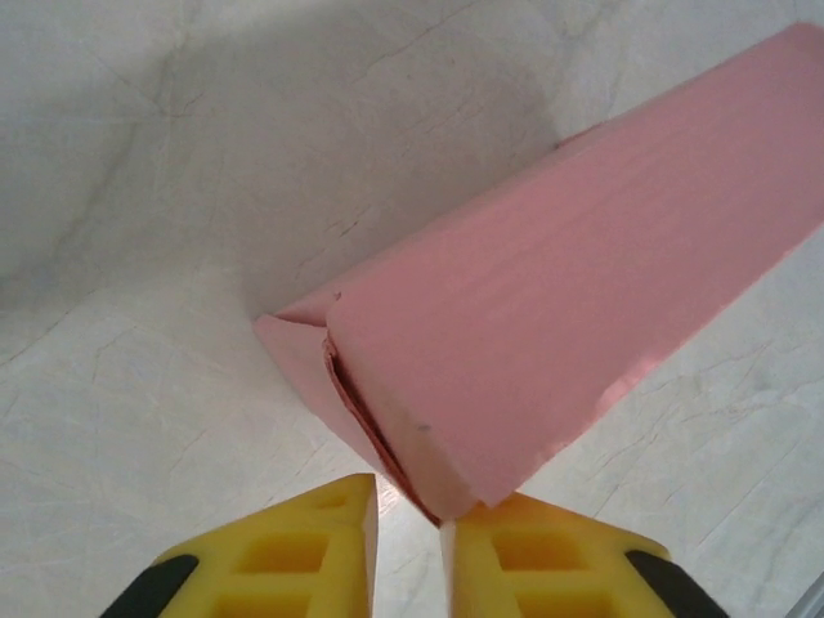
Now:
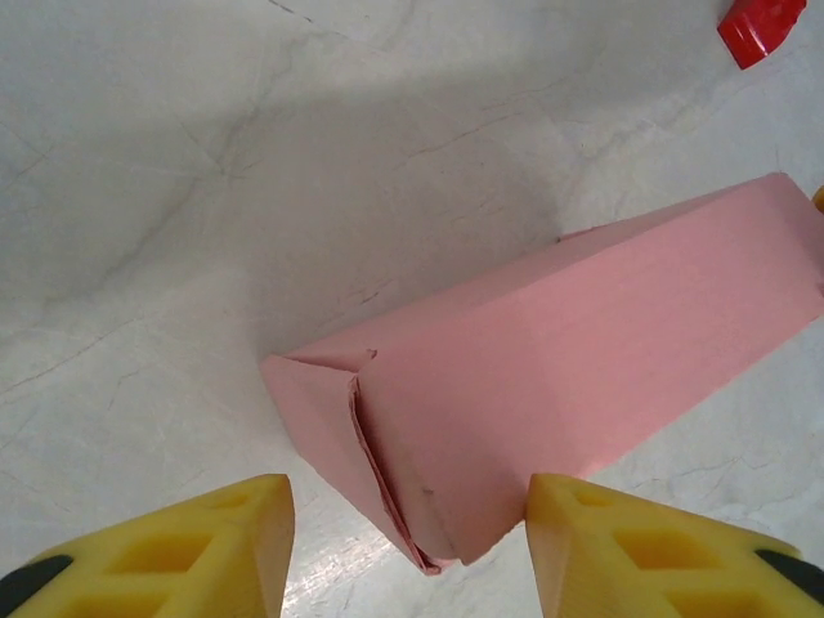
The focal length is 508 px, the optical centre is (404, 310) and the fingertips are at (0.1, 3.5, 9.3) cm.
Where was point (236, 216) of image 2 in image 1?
[187, 160]
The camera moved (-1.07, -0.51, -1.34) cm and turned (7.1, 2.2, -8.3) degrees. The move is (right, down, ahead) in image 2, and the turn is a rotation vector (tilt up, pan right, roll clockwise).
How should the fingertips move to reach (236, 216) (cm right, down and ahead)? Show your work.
Same point in image 1: (187, 160)
Lens distortion: small
Without the rotation = (187, 160) rotated by (-7.1, -2.2, 8.3) degrees = (190, 194)
Parallax in x = 190 - 236 = -46 px
Pixels from centre = 190 - 404 = -214 px
Depth = (focal length * move right - pixels from centre * move ahead) / parallax = (508 * (-1.07) - (-214) * (-1.34)) / (-46) = (-543.56 - 286.76) / (-46) = -830.32 / (-46) = 18.1 cm
Right of the camera = (x - centre x) * depth / focal length = (236 - 404) * 18.1 / 508 = -6.0 cm
Down from the camera = (y - centre y) * depth / focal length = (216 - 310) * 18.1 / 508 = -3.3 cm
From the fingertips = (right, down, depth) - fingertips = (-6.0, -3.3, 18.1) - (0.1, 3.5, 9.3) = (-6.1, -6.8, 8.8) cm
Would closing now pinch that exact spot? no
